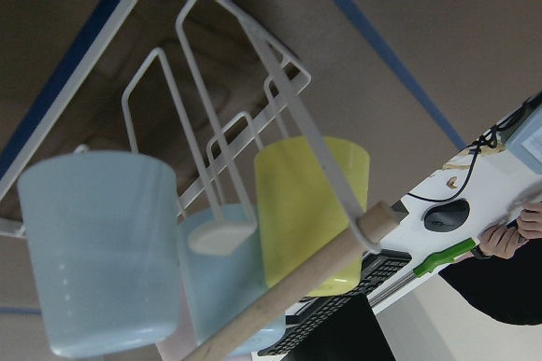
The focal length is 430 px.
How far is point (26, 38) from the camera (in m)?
0.23
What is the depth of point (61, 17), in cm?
23.1
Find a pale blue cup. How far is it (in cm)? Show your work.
Position in the image: (98, 209)
Edges: (90, 152), (127, 349)
Size in pixels = √((127 − 90)² + (349 − 152)²) = 200 px
Actual size ≈ 9.0 cm
Distance from the camera = focal length × actual size ÷ size in pixels = 430 × 9.0 ÷ 200 = 19.4 cm
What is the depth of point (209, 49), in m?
0.28
